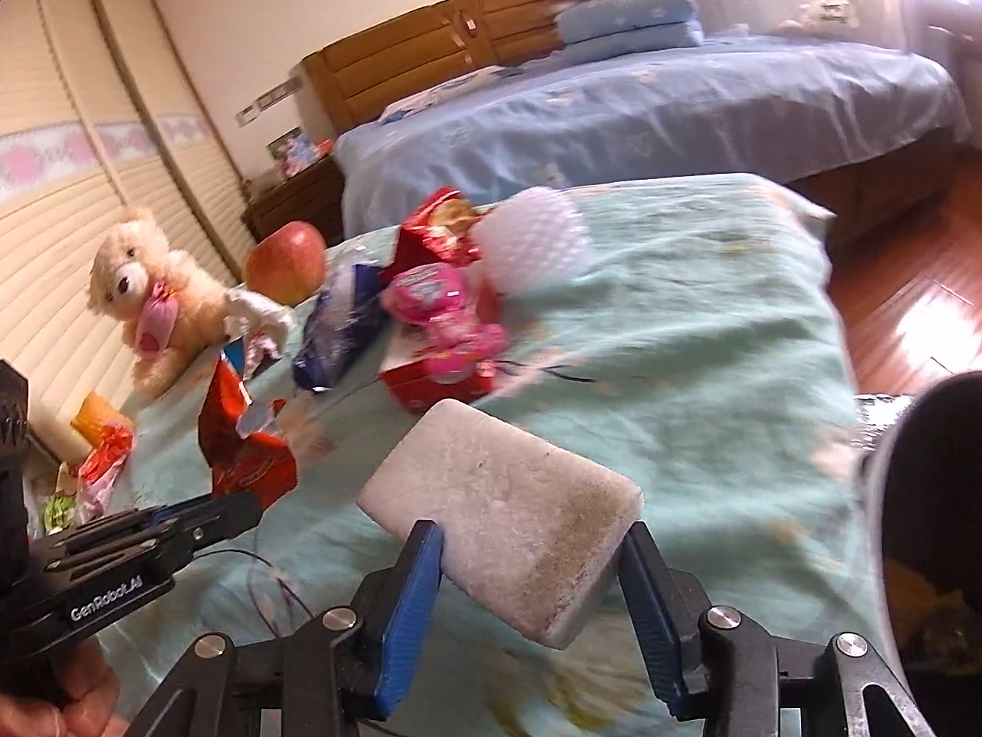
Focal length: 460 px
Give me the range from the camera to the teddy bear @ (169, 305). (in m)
approx. 0.38 metres
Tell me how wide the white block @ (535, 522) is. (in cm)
approx. 5 centimetres
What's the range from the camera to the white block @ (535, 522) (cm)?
approx. 11 centimetres
